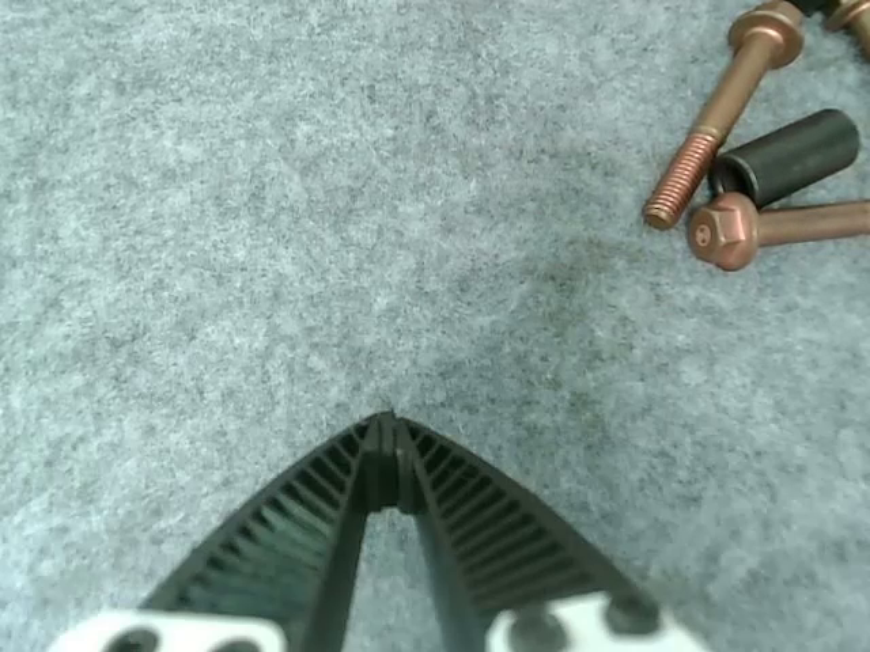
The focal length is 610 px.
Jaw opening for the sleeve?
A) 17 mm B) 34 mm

A

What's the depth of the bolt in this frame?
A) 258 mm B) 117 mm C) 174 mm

C

